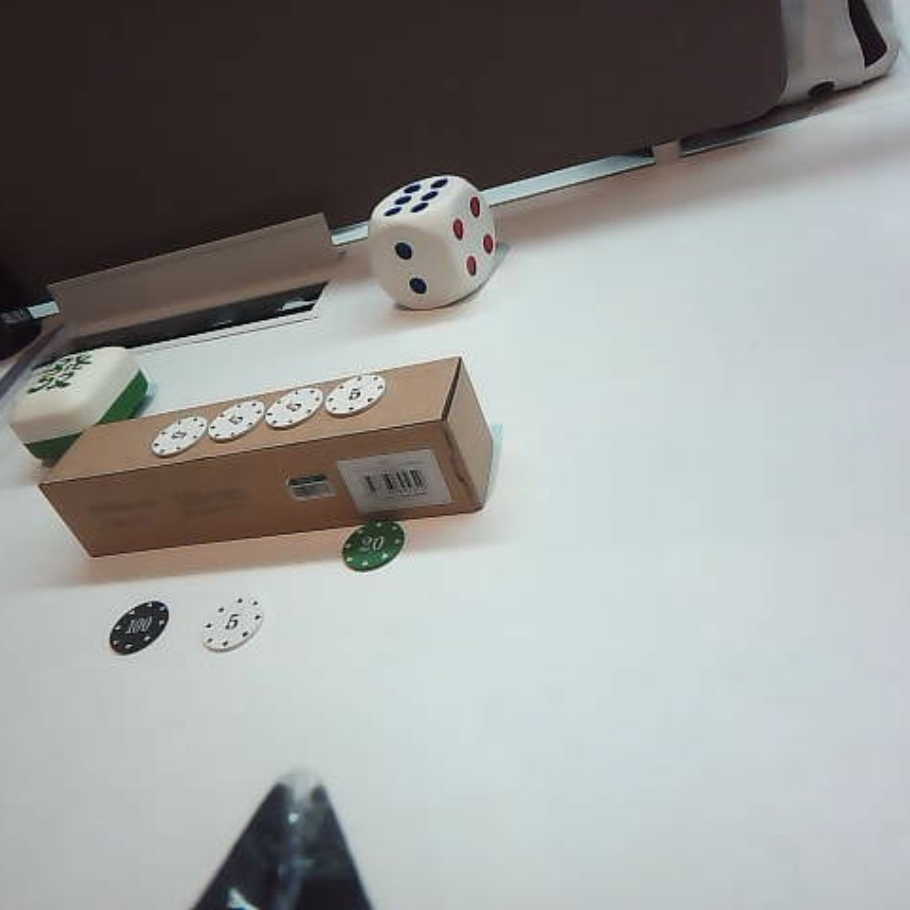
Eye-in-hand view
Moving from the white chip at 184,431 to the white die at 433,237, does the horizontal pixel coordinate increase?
yes
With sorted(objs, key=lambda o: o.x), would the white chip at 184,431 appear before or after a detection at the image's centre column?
before
